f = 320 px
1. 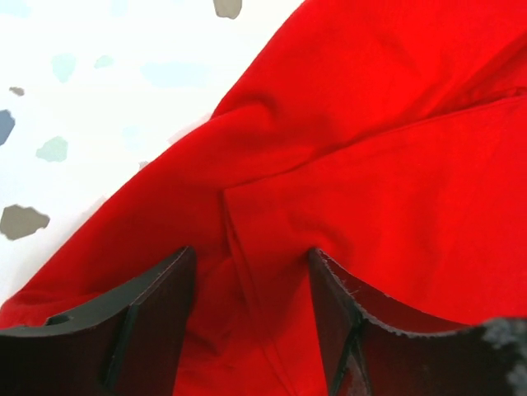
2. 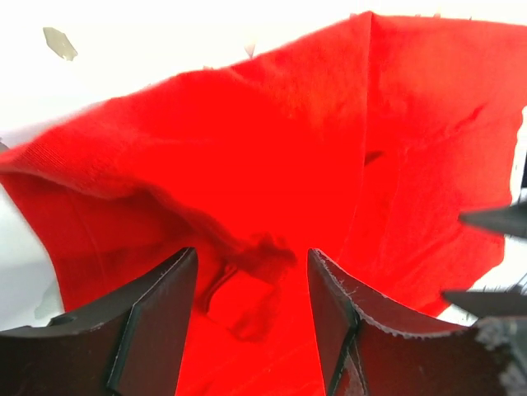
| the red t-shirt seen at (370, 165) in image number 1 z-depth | 154 mm |
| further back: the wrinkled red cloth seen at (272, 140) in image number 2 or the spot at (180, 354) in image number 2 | The wrinkled red cloth seen at (272, 140) in image number 2 |
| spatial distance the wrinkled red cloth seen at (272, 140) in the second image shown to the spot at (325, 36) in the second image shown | 72 mm |
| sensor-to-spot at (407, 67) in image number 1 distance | 149 mm |
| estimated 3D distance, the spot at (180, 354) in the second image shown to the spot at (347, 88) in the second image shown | 179 mm |
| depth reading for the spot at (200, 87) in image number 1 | 140 mm |
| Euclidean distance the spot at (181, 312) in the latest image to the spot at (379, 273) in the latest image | 239 mm |
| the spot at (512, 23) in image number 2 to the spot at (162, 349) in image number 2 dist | 522 mm |
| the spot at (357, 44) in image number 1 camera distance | 143 mm |
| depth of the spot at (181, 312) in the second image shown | 119 mm |
